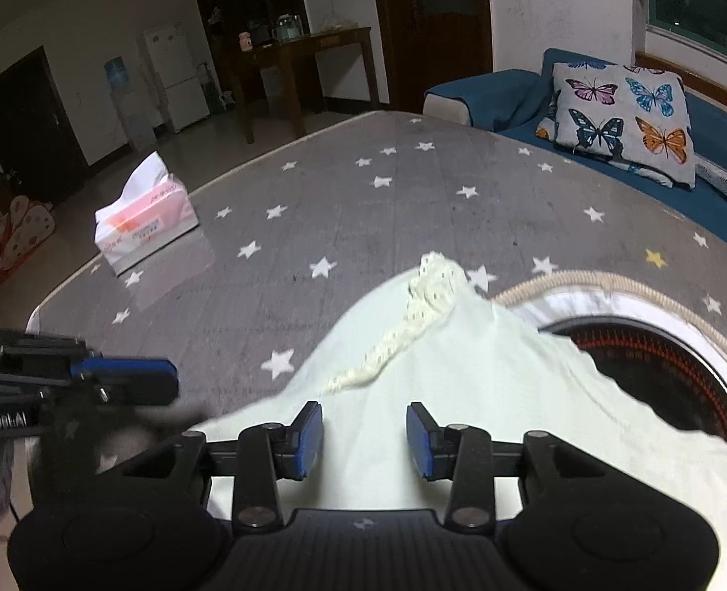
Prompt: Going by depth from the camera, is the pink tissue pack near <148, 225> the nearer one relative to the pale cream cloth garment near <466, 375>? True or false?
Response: false

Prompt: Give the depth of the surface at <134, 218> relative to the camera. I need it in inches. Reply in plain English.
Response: Roughly 13.8 in.

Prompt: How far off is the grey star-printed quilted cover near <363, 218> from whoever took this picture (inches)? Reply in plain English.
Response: It's 14.2 in away.

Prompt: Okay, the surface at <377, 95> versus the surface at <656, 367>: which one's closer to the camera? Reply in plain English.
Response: I'd say the surface at <656, 367>.

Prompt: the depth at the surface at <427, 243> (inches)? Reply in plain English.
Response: The camera is 12.5 in from the surface at <427, 243>.

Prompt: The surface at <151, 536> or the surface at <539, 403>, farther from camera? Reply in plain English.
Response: The surface at <539, 403>.

